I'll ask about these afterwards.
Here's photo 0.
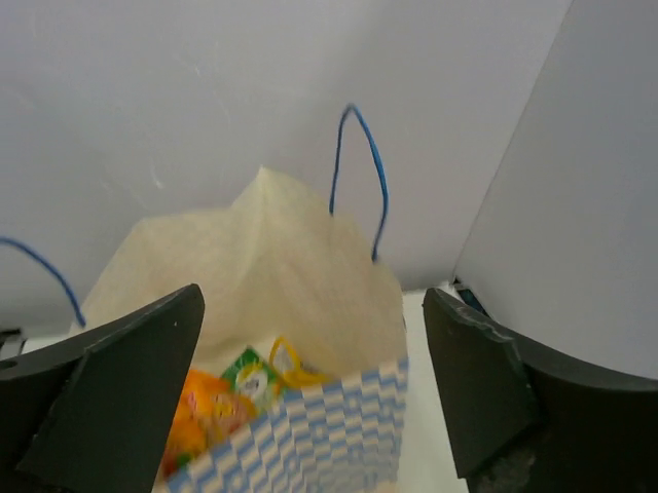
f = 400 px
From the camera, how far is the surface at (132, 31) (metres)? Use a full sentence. Along the camera's viewing axis, the surface at (132, 31) is 0.384 m out.
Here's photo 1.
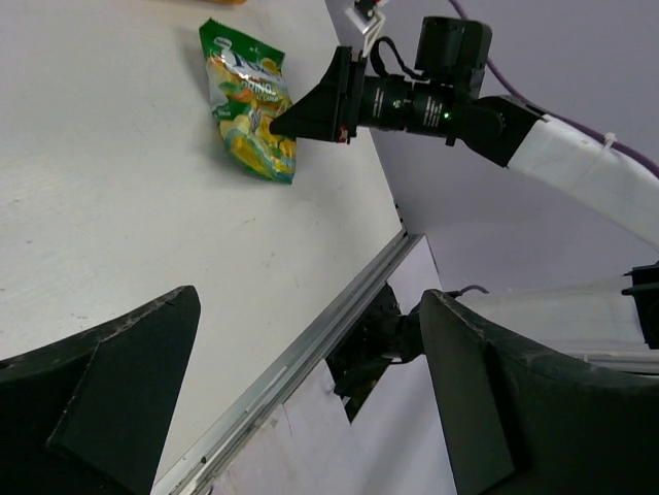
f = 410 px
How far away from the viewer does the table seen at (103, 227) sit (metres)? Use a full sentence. The distance from the camera to the table seen at (103, 227) comes out to 0.334 m.
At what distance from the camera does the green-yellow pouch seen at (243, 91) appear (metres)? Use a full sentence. The z-distance from the camera to the green-yellow pouch seen at (243, 91) is 0.430 m.
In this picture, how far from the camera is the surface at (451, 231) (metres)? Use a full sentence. The z-distance from the camera to the surface at (451, 231) is 0.783 m.
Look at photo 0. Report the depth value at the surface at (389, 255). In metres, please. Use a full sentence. The z-distance from the camera to the surface at (389, 255) is 0.702 m.
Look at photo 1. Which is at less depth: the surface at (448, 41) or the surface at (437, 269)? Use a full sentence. In the comparison between the surface at (448, 41) and the surface at (437, 269), the closer to the camera is the surface at (448, 41).
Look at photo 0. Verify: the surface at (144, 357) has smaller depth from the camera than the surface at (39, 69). yes
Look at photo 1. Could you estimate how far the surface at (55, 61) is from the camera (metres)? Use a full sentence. The surface at (55, 61) sits 0.320 m from the camera.
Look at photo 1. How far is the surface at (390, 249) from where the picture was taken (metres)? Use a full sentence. The distance from the camera to the surface at (390, 249) is 0.722 m.
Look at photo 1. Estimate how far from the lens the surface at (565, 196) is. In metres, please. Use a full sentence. The z-distance from the camera to the surface at (565, 196) is 0.653 m.
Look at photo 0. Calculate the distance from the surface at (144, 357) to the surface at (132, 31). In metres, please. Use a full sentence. The estimated distance from the surface at (132, 31) to the surface at (144, 357) is 0.397 m.
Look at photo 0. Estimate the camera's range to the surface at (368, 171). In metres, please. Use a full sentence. The surface at (368, 171) is at a depth of 0.572 m.
